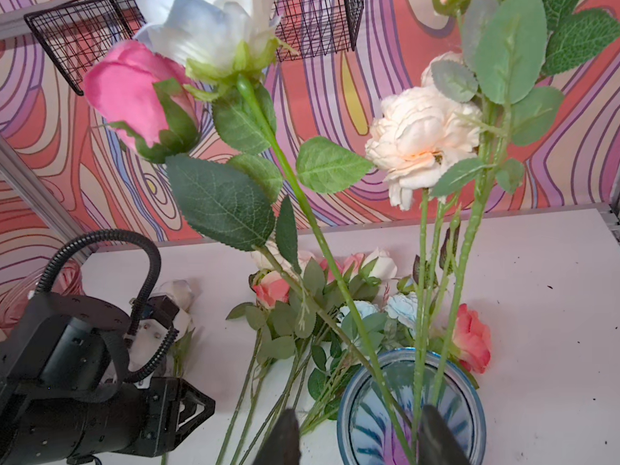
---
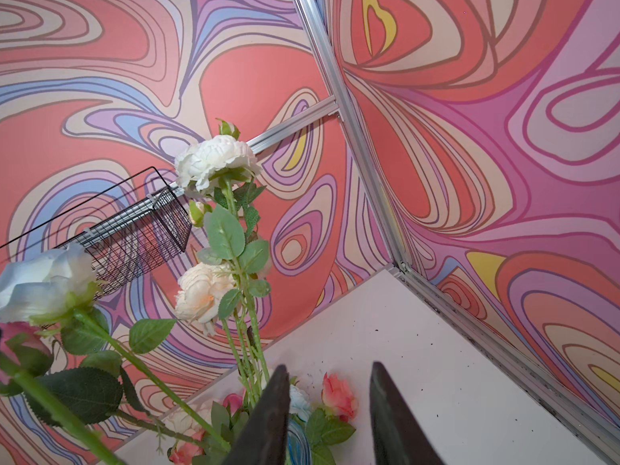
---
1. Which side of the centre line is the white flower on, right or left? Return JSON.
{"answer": "left"}
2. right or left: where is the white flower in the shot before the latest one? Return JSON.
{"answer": "right"}
